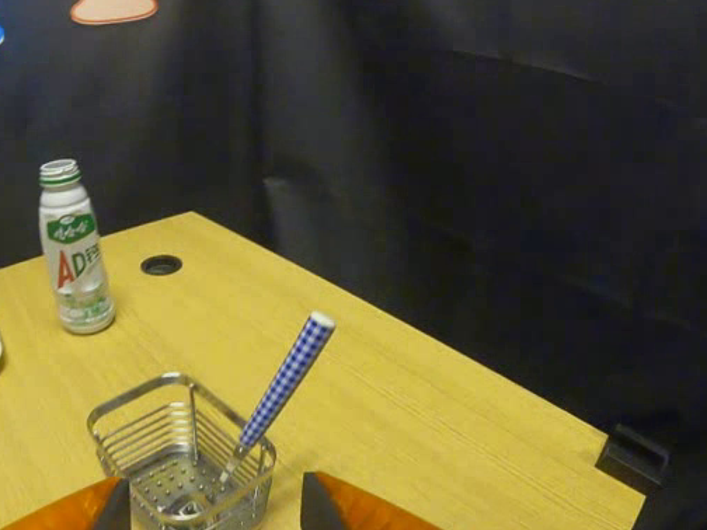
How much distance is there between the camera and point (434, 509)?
27.2 centimetres

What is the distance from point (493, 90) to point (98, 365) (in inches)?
28.85

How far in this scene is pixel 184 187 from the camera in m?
0.847

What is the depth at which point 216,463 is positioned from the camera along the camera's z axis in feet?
0.857

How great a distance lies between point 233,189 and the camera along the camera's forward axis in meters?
0.949

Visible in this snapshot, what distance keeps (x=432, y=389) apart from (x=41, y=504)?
1.086 ft

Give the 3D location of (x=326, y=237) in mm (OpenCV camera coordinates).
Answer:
(-56, -66, 967)

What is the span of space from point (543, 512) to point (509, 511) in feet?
0.097

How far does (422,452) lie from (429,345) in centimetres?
14.7

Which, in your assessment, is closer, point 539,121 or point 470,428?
point 470,428

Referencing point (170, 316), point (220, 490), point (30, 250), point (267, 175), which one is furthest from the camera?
point (267, 175)

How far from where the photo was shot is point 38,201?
60.5cm

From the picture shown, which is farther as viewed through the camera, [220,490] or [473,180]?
[473,180]

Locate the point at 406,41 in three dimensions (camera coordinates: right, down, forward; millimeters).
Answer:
(125, -457, 740)

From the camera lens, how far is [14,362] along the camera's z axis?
34.0cm

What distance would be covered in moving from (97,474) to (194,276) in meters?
0.326

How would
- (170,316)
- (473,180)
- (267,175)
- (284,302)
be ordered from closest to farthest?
(170,316)
(284,302)
(473,180)
(267,175)

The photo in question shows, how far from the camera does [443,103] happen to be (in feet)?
2.471

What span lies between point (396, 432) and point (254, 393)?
0.401 ft

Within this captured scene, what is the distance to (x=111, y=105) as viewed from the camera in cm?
67.1

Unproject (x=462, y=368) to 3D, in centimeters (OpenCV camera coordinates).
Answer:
(10.8, 10.8, 42.4)

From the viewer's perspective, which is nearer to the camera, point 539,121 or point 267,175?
point 539,121

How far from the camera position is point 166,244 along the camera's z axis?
0.620 meters
